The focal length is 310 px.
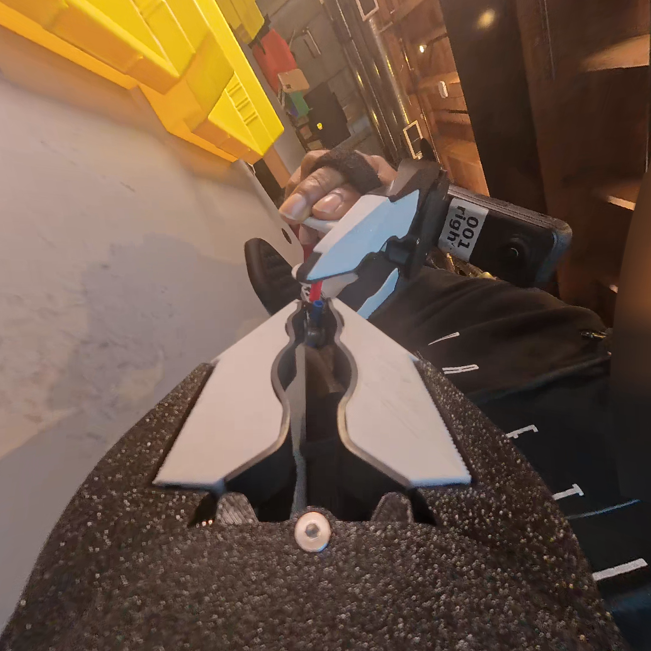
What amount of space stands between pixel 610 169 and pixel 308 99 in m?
3.660

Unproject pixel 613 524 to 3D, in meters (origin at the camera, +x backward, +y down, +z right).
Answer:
(-0.192, 0.124, 0.179)

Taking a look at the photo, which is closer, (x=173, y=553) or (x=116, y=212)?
(x=173, y=553)

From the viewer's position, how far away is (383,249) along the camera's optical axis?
0.730 feet

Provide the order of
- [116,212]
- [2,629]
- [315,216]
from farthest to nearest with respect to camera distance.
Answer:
[116,212] > [315,216] > [2,629]

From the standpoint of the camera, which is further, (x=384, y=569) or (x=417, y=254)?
(x=417, y=254)

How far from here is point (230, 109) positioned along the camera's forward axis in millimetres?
510

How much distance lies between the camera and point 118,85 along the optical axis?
30.9 centimetres

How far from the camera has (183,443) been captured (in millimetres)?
70

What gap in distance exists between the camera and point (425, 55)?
489.4 centimetres

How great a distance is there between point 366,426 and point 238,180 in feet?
1.791

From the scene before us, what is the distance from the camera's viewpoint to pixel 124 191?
24.0 cm

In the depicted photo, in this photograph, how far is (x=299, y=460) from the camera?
0.277 meters

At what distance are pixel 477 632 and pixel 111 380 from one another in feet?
0.570

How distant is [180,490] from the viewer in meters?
0.061

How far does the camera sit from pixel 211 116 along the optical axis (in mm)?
360

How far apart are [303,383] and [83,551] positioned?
321 millimetres

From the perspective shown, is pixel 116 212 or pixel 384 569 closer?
pixel 384 569

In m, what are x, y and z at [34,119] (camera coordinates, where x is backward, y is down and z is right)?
(-0.195, -0.127, -0.181)

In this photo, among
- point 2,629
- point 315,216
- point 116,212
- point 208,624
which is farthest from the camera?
point 116,212

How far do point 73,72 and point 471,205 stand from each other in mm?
331

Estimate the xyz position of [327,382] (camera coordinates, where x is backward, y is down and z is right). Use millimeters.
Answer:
(-411, 77, 3)

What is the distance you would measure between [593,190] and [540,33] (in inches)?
64.43
